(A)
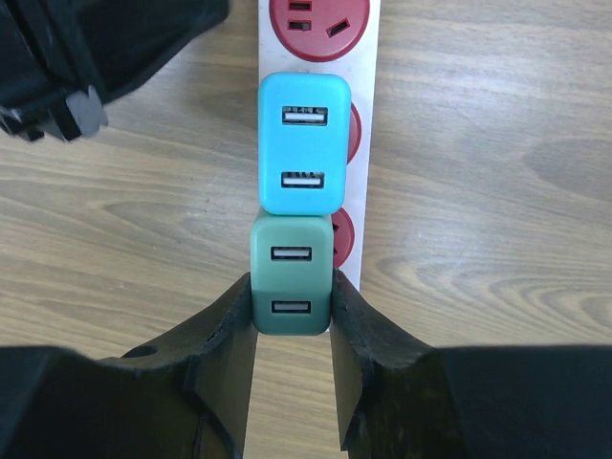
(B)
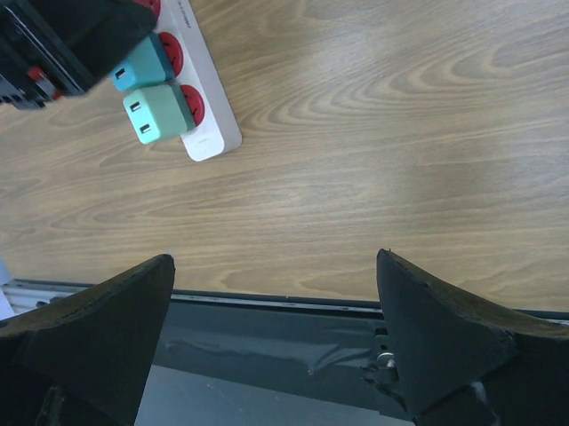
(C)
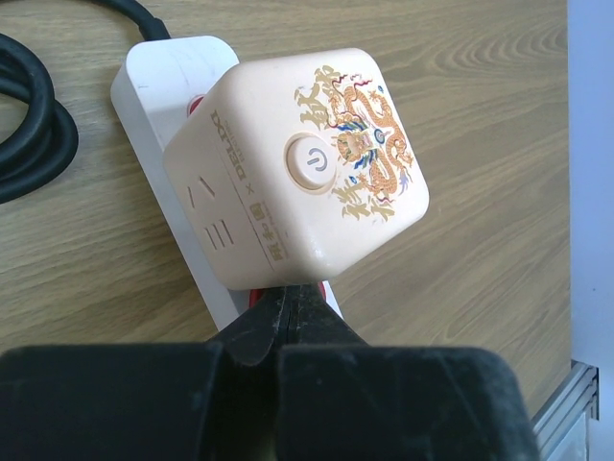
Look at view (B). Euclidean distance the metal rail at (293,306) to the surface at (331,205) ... 13.2 cm
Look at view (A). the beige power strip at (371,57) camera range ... 14.2 cm
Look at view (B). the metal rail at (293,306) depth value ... 38.4 cm
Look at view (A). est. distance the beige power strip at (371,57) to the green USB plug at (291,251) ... 8.0 cm
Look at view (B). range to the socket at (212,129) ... 30.5 cm
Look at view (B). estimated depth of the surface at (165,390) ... 58.9 cm
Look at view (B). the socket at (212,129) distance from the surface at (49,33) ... 13.8 cm
